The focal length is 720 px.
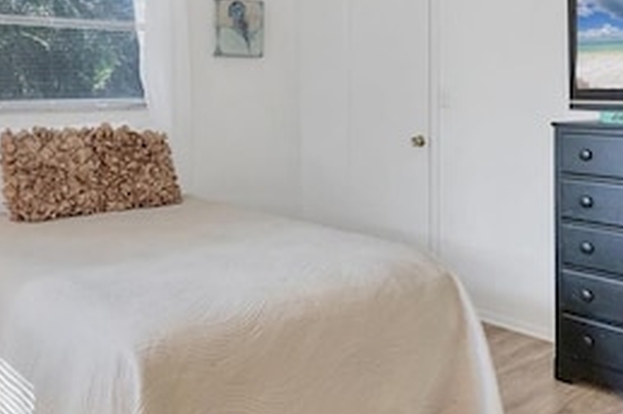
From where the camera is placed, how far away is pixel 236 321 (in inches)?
76.4

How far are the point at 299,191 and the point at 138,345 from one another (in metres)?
3.16

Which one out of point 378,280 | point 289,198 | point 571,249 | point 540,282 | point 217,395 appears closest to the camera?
point 217,395

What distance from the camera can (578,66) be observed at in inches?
127

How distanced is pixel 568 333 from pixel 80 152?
2283 mm

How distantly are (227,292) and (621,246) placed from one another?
1.72 meters

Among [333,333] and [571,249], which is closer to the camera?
[333,333]

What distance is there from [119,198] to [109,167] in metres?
0.16

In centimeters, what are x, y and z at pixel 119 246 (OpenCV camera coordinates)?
(-70, 13, 257)

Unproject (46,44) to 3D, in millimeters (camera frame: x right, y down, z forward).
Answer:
(-1401, -861, 3618)

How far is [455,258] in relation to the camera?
13.3 ft

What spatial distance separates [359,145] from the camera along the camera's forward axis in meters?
4.46

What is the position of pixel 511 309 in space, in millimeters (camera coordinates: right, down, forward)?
(1013, 503, 3857)

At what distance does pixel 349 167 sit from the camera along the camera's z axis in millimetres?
4536

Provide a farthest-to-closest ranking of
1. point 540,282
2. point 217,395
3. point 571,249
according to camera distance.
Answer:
point 540,282, point 571,249, point 217,395

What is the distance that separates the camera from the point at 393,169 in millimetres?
4295

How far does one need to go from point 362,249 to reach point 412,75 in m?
1.85

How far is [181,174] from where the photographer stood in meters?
4.12

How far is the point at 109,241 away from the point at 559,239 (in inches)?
73.7

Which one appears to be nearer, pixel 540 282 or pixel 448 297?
pixel 448 297

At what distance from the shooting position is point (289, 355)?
2.03m

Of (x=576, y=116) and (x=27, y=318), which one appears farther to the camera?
(x=576, y=116)

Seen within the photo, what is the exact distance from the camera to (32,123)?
3584 millimetres
